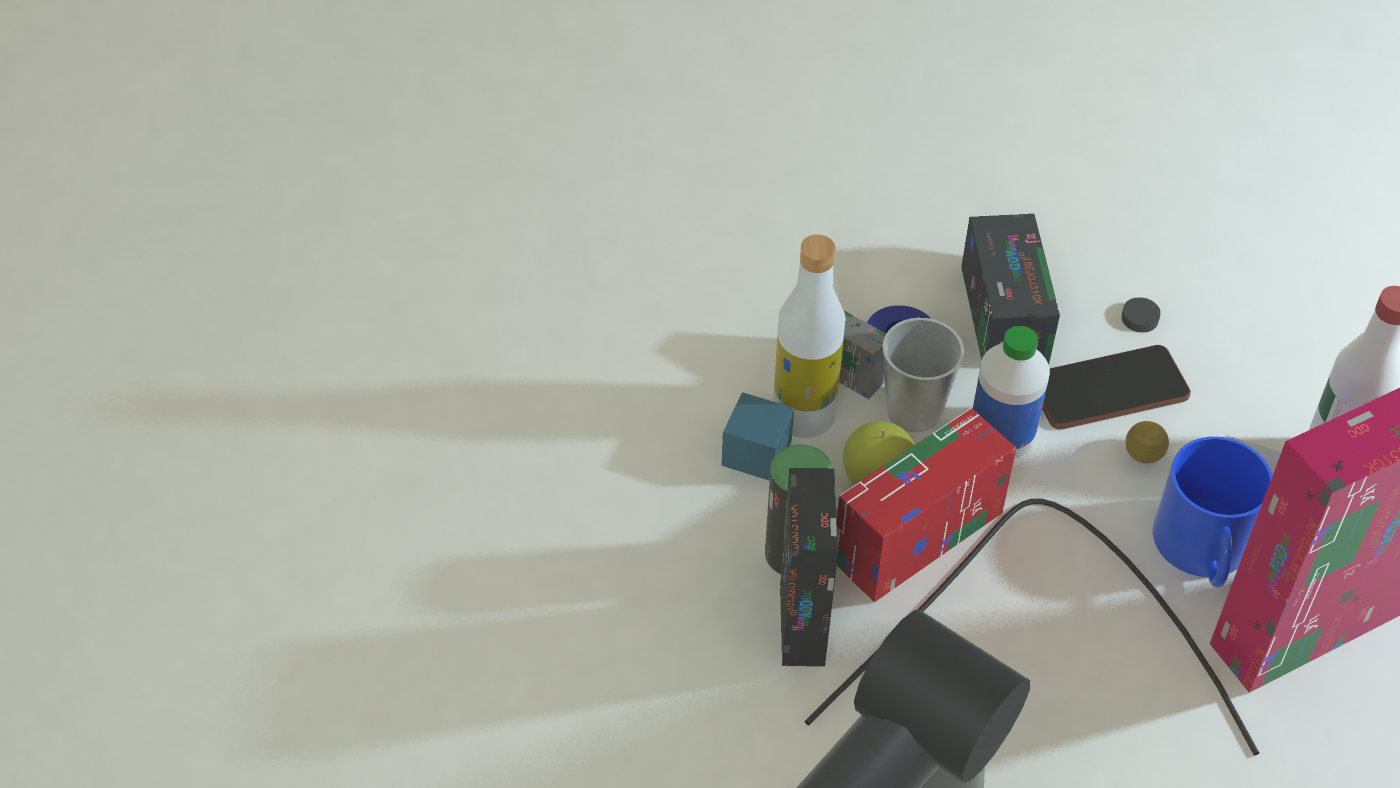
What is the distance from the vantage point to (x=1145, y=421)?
6.480 ft

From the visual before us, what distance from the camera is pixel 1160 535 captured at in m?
1.914

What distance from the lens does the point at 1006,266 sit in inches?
80.38

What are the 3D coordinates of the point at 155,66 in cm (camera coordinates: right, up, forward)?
(-59.1, 35.5, 230.9)

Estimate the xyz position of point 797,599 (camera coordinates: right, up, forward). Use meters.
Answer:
(0.081, -0.170, 1.762)

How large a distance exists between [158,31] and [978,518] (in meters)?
1.077

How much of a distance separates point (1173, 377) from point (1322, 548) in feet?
1.289

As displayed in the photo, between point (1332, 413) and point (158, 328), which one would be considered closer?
point (1332, 413)

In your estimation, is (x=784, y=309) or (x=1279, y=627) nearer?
(x=1279, y=627)

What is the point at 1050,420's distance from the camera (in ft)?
6.596

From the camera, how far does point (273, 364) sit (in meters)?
2.048

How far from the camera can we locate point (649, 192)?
220.0cm

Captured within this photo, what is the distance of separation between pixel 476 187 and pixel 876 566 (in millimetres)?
637

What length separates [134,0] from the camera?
2376 mm

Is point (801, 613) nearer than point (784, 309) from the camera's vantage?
Yes

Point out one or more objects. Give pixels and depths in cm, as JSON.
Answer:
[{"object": "phone", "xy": [1113, 387], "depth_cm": 203.5}, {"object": "cap", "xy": [1140, 314], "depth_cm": 209.0}]

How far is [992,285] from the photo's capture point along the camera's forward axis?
6.647 feet

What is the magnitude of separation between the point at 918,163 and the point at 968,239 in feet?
0.553
